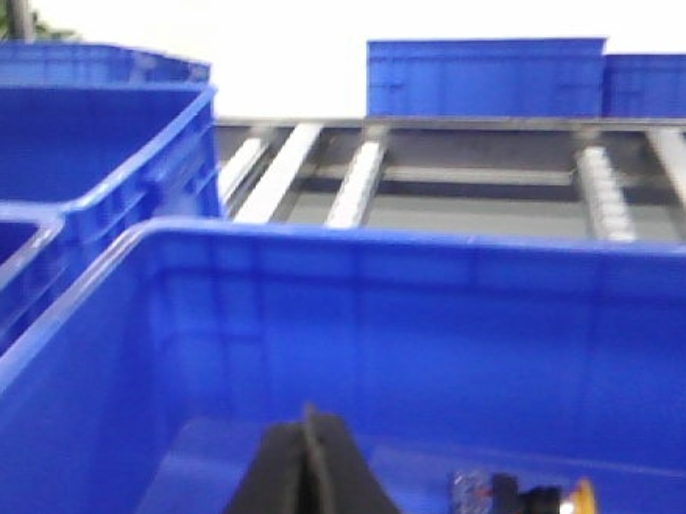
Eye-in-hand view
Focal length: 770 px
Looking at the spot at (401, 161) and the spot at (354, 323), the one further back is the spot at (401, 161).
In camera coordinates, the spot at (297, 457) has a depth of 9.8 centimetres.
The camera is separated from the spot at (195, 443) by 53.5 centimetres.
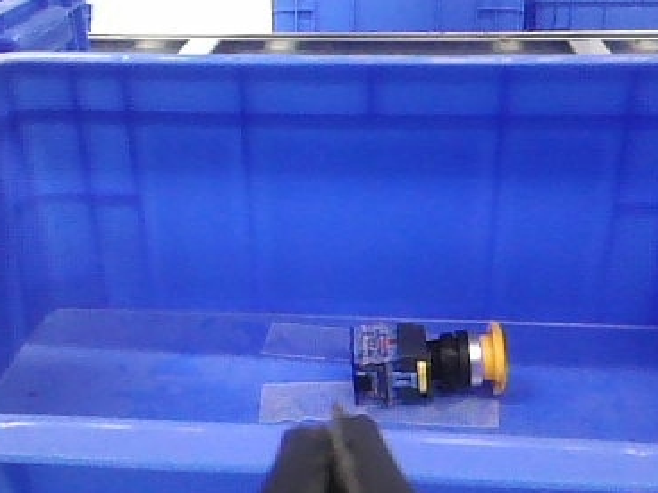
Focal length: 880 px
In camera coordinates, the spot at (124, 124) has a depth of 49.0 centimetres.
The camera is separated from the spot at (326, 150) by 48.8 centimetres.
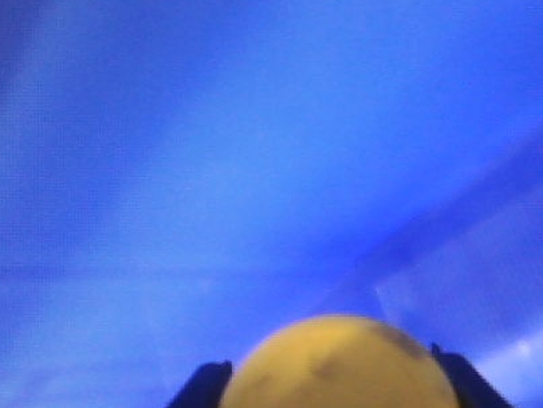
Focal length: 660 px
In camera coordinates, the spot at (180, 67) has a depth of 12.2 centimetres.
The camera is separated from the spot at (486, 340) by 18.4 centimetres.
